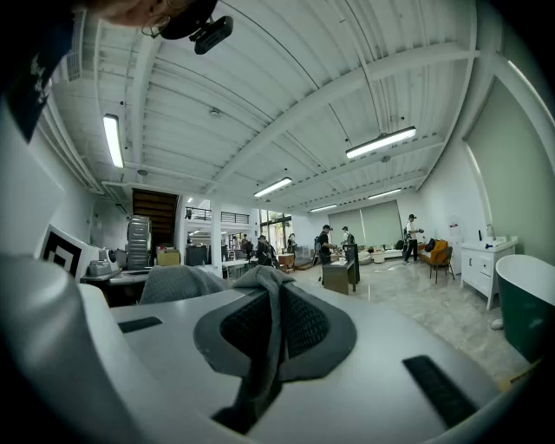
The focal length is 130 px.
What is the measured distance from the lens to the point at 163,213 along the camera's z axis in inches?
137.21

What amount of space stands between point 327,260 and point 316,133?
125.48 inches

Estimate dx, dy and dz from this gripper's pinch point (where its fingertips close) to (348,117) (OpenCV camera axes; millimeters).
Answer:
(1035, -1530, 1434)

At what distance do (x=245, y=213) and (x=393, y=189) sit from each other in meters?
5.78

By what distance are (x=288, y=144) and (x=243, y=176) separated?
58.76 inches

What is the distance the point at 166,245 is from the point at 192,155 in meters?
2.97

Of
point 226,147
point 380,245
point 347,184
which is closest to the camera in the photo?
point 226,147

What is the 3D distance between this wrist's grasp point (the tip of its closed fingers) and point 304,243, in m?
5.68

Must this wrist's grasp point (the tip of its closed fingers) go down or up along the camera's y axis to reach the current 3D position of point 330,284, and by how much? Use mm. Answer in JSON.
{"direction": "down", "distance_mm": 1216}

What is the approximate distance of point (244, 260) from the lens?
4170mm

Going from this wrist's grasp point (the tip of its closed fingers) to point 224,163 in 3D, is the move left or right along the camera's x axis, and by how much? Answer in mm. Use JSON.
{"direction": "left", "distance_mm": 1139}

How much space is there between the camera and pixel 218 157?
2.32m

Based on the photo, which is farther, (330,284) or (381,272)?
(381,272)

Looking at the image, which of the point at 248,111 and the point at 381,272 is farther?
the point at 381,272

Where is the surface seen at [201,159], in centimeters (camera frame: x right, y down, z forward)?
(-153.3, -115.3, 227.6)

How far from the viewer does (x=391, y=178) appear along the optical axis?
133.70 inches

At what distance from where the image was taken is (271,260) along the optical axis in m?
3.95

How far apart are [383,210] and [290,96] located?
5.50 meters

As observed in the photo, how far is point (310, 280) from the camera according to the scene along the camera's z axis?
3.91 metres

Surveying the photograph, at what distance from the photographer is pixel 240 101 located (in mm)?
1277

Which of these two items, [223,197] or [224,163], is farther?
[223,197]

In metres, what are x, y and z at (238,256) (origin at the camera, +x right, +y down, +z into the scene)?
(-1.461, 1.440, 4.605)

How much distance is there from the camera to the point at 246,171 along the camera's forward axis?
9.675 feet

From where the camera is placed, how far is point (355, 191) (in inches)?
167.61

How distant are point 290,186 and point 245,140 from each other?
7.034ft

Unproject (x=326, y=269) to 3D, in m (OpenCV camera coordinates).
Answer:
(0.903, 0.989, 2.312)

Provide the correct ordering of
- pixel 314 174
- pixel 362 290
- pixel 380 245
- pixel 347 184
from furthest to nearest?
pixel 380 245 > pixel 347 184 > pixel 314 174 > pixel 362 290
